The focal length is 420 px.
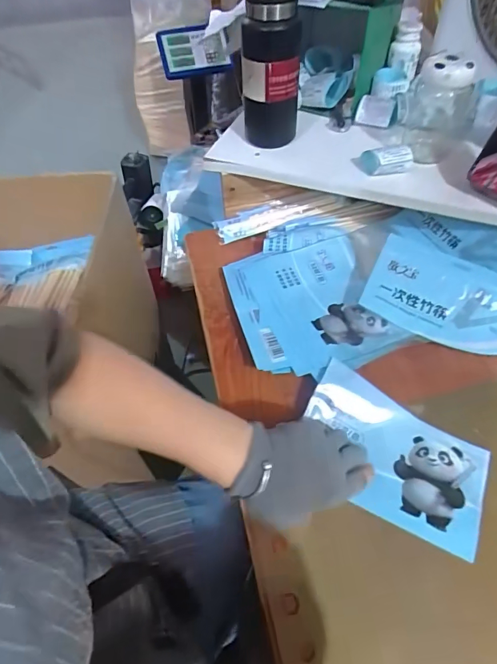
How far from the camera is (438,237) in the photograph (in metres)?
0.60

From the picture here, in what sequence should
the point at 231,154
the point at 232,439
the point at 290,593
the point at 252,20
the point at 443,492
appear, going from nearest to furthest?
the point at 232,439 → the point at 290,593 → the point at 443,492 → the point at 252,20 → the point at 231,154

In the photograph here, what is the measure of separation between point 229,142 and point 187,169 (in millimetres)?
363

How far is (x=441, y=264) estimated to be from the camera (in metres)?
0.54

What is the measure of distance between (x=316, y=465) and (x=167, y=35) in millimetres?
1439

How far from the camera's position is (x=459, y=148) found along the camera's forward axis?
58.2cm

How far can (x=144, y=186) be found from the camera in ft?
3.73

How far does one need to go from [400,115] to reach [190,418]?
576 mm

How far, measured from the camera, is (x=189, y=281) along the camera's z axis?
3.033 feet

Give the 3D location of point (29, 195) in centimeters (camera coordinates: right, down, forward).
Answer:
(-38.7, -24.1, 71.5)

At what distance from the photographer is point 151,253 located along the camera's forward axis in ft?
4.05

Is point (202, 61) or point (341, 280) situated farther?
point (202, 61)

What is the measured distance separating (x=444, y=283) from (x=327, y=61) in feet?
1.57

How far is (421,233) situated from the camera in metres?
0.62

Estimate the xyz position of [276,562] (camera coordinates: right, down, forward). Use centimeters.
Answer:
(2.6, 21.7, 41.6)

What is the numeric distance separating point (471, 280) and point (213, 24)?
560 millimetres

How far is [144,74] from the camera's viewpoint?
1.45m

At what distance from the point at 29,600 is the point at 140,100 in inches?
66.93

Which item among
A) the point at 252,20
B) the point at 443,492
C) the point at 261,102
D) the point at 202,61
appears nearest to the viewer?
the point at 443,492

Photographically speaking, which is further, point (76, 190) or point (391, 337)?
point (76, 190)

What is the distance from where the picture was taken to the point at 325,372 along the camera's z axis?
50.1 cm

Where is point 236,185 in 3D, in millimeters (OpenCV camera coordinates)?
(-20, -234, 646)

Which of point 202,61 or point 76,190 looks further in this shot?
point 202,61
